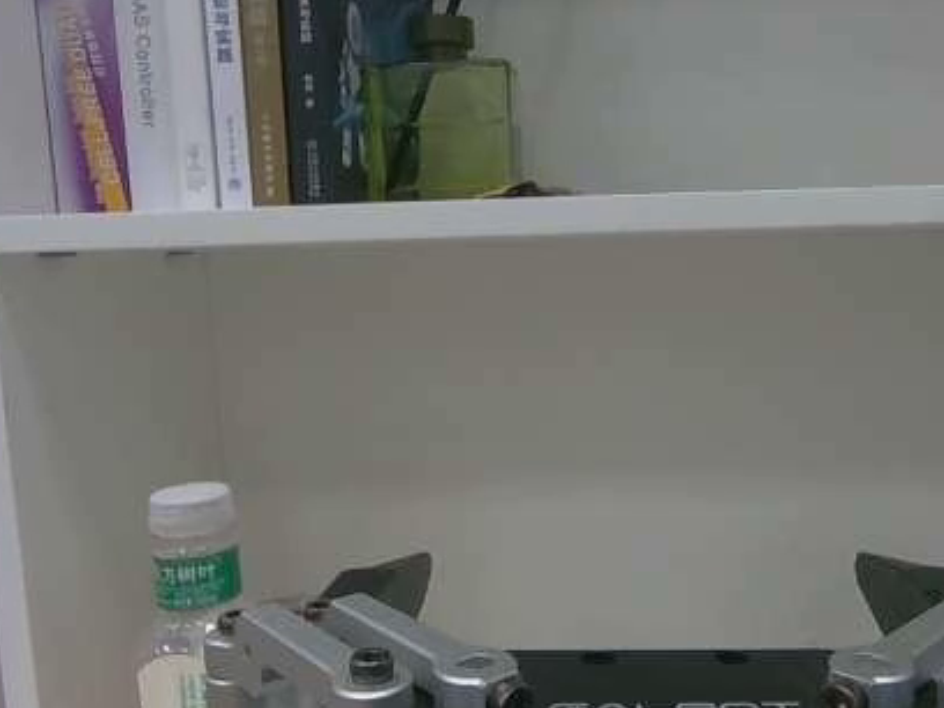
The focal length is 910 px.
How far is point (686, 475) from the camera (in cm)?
69.6
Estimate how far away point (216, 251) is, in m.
0.683
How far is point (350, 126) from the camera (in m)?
0.517
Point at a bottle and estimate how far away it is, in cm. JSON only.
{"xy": [443, 105], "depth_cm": 54.9}
